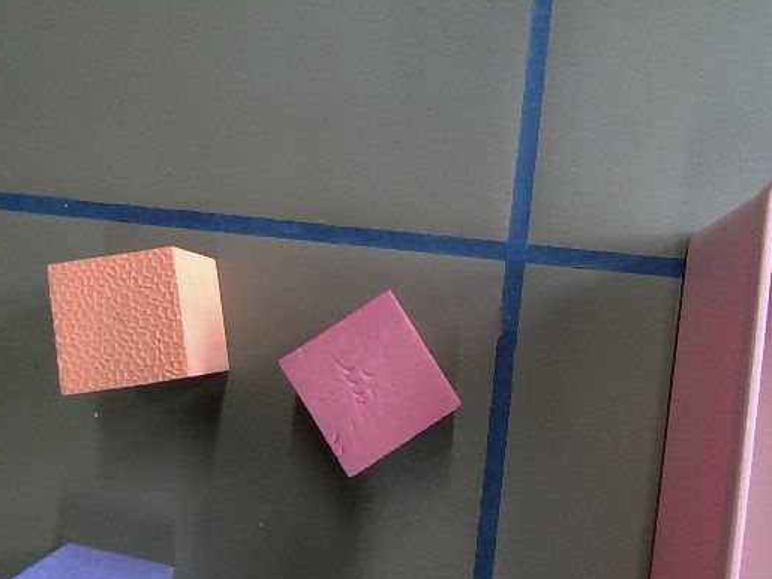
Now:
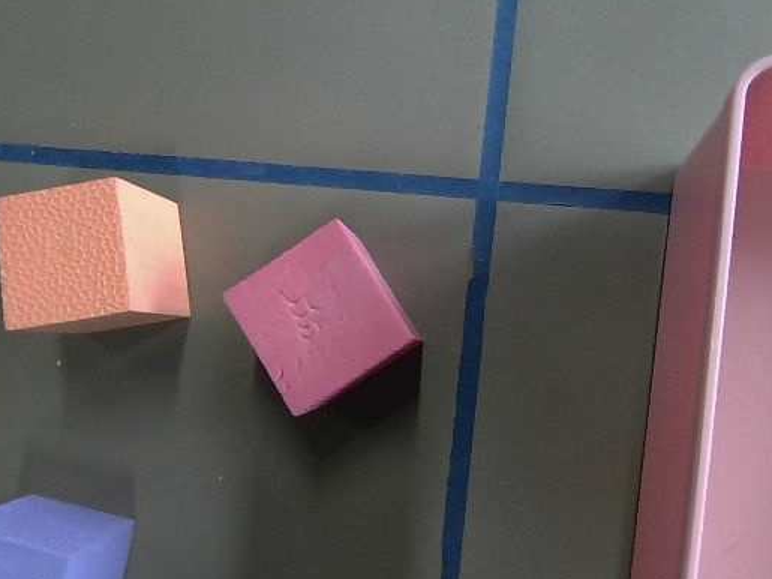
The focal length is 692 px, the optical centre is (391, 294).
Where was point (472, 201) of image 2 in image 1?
[502, 263]
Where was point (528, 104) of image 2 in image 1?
[554, 172]
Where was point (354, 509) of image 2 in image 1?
[389, 553]
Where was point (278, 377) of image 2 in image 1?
[333, 440]
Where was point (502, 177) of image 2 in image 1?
[530, 241]
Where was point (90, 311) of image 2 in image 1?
[148, 377]
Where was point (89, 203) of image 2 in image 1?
[145, 271]
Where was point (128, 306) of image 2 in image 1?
[186, 372]
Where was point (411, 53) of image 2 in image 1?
[444, 120]
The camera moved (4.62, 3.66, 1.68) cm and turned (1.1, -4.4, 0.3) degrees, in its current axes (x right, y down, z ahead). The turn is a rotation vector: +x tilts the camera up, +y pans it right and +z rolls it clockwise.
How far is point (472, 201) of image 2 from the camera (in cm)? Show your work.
In image 1: (502, 263)
Lens distortion: small
Corrected for the turn = (502, 263) rotated by (-1.1, 4.4, -0.3) degrees = (557, 275)
Shift in x = 557 − 472 = 85 px
Pixels from centre = 557 − 391 = 166 px
Depth = (focal length × move right − pixels from centre × move ahead) / shift = (692 × 4.62 − 166 × 1.68) / 85 = (3197.04 − 278.88) / 85 = 2918.16 / 85 = 34.3 cm
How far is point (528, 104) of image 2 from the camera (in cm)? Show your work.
In image 1: (554, 172)
Lens distortion: small
Corrected for the turn = (554, 172) rotated by (-1.1, 4.4, -0.3) degrees = (610, 182)
Shift in x = 610 − 528 = 82 px
Pixels from centre = 610 − 391 = 219 px
Depth = (focal length × move right − pixels from centre × move ahead) / shift = (692 × 4.62 − 219 × 1.68) / 82 = (3197.04 − 367.92) / 82 = 2829.12 / 82 = 34.5 cm
